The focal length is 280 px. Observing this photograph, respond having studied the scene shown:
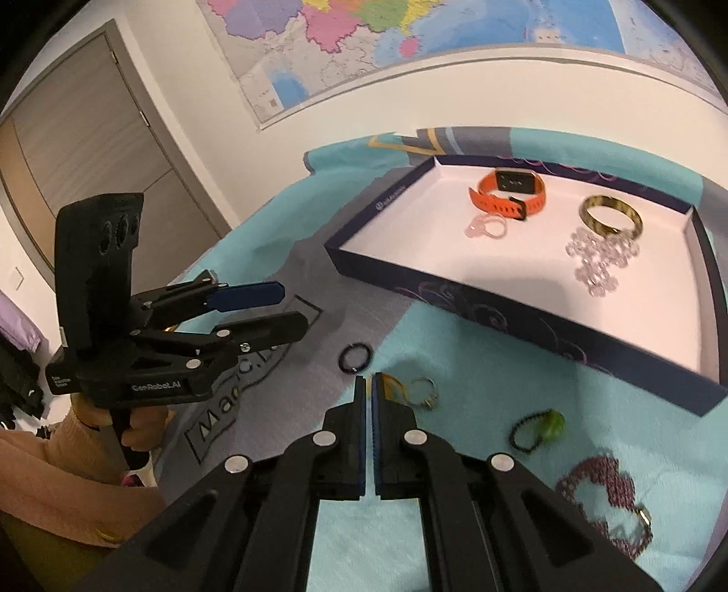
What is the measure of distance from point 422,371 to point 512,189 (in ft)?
0.67

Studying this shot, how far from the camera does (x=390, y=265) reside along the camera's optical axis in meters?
0.17

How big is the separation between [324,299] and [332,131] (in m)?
0.42

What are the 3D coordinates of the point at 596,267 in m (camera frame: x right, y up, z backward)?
(0.160, 0.032, -0.142)

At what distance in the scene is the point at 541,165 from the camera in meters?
0.20

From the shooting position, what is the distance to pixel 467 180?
0.891 feet

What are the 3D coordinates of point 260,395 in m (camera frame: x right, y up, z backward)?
(-0.076, -0.058, -0.184)

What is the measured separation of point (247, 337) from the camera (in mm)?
136

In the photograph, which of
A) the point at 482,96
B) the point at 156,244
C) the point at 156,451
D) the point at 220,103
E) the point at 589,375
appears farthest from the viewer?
the point at 156,244

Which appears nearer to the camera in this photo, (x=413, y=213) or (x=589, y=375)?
(x=589, y=375)

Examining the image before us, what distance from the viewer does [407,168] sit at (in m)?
0.35

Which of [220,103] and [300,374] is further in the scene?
[220,103]

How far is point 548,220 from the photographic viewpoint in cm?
18.7

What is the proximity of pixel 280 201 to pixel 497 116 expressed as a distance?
1.252ft

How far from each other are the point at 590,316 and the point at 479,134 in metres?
0.28

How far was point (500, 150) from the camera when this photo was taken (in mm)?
274

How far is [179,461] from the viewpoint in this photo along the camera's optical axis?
0.17m

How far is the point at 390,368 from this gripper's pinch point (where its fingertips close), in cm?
3.7

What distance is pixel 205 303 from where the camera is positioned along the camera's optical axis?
183 millimetres

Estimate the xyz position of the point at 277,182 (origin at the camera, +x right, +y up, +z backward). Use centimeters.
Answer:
(-27.1, 40.4, -75.5)

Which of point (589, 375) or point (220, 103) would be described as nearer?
point (589, 375)

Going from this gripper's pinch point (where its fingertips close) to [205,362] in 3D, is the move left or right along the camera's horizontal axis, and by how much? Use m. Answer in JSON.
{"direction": "left", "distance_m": 0.076}

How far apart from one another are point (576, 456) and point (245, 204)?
1.28m

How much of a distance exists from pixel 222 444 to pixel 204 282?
124mm

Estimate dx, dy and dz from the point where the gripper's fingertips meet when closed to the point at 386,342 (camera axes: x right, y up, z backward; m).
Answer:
(0.012, 0.019, -0.047)

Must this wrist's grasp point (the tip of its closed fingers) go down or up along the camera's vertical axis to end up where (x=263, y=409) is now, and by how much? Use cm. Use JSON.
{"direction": "down", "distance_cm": 2.9}

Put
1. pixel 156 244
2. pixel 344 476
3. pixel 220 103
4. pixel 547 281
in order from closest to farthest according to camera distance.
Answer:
pixel 344 476
pixel 547 281
pixel 220 103
pixel 156 244
